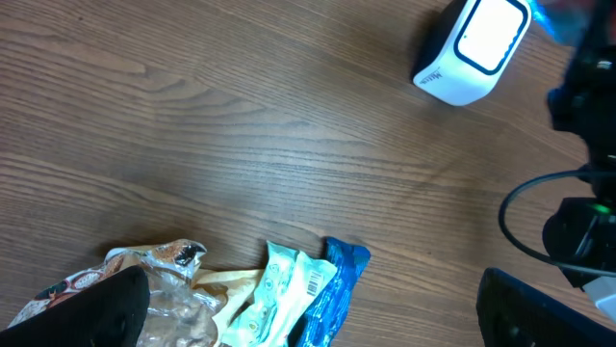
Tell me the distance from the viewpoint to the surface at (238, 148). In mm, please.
about 356 mm

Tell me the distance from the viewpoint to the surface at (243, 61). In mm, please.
about 360 mm

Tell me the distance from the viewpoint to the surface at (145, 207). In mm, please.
about 327 mm

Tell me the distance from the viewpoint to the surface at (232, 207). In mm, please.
about 353 mm

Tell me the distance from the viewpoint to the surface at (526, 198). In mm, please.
about 482 mm

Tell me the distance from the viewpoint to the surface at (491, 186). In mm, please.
about 462 mm

